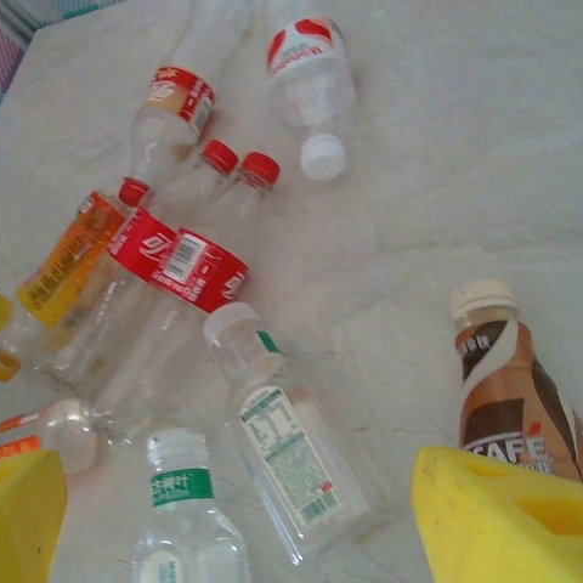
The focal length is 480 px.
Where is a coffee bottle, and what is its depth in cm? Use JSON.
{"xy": [514, 389], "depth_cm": 22.3}
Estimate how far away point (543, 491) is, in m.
0.071
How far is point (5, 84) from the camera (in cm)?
80.7
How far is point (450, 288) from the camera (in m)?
0.300
